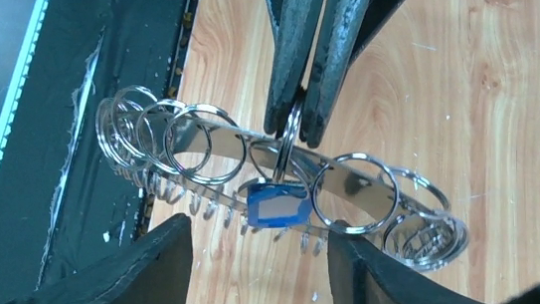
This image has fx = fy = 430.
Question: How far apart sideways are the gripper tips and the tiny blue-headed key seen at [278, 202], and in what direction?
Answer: Right: 0.7 centimeters.

